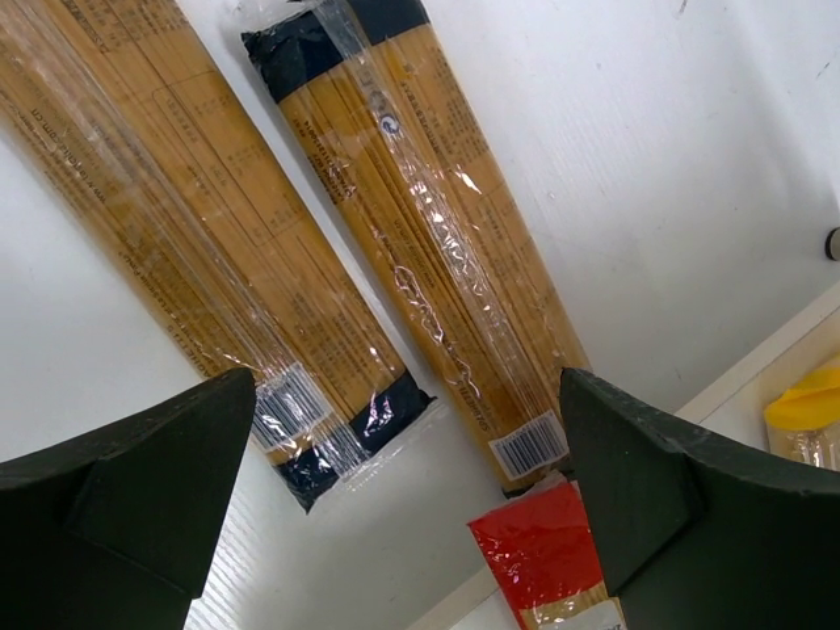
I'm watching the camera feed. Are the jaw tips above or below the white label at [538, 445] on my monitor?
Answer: Above.
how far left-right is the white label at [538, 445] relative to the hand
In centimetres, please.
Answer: 6.6 cm right.
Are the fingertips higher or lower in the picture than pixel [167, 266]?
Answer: Lower.
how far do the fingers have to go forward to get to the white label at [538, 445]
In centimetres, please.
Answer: Around 3.6 cm.
